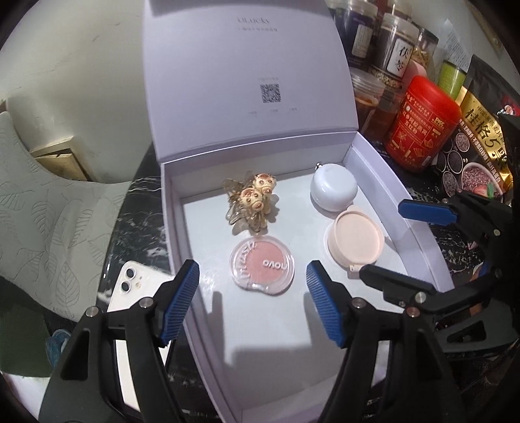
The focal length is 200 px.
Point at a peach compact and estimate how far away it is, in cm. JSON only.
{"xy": [260, 262], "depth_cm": 16.5}
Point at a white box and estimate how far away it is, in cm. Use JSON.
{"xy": [268, 361], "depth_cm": 12.8}
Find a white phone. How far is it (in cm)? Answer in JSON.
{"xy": [139, 281], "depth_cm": 15.1}
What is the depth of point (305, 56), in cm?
16.0
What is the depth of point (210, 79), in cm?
14.7
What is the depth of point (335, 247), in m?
0.17
